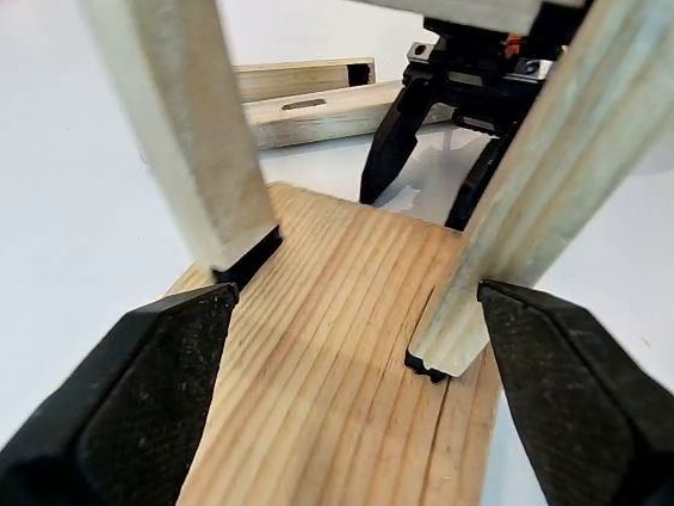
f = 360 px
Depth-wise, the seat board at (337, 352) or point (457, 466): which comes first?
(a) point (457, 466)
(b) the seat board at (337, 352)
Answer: a
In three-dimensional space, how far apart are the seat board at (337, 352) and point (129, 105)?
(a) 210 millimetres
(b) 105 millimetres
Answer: b
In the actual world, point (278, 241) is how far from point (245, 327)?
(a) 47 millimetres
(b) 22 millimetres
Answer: a
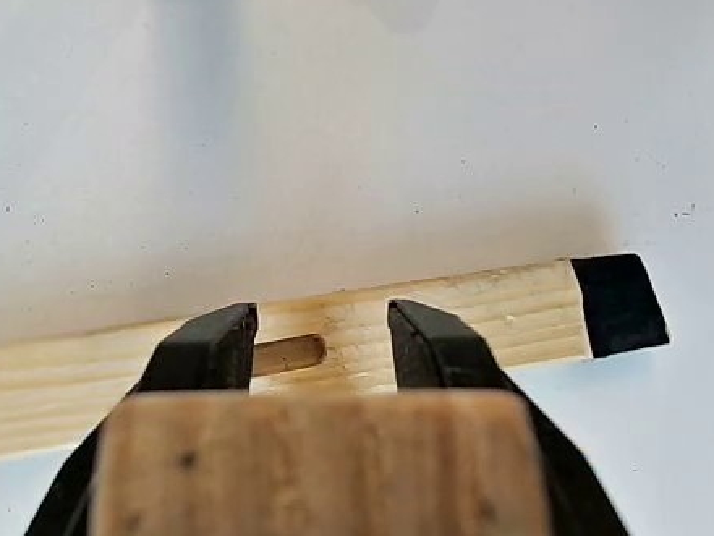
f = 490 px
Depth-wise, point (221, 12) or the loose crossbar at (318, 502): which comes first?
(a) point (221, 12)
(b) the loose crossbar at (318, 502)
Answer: b
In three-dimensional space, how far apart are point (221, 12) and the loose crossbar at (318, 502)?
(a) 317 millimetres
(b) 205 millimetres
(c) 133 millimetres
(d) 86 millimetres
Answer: b
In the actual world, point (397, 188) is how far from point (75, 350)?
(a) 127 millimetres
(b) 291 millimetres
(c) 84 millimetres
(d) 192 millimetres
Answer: a
